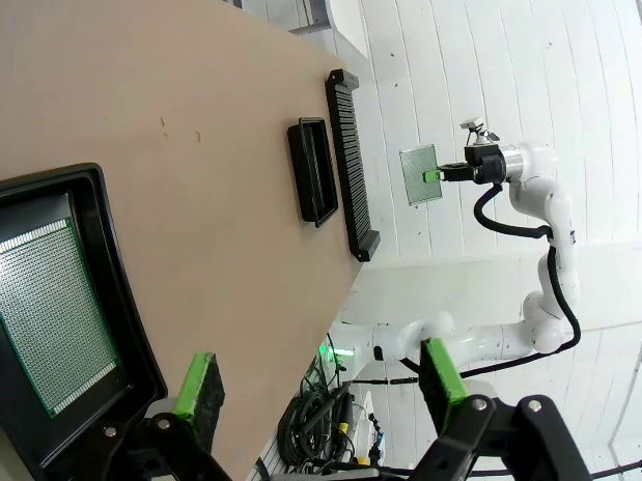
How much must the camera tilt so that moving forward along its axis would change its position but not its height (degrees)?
19

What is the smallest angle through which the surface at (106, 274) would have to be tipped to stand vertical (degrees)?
5

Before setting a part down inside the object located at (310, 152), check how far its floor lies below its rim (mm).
23

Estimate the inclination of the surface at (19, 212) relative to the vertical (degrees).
87

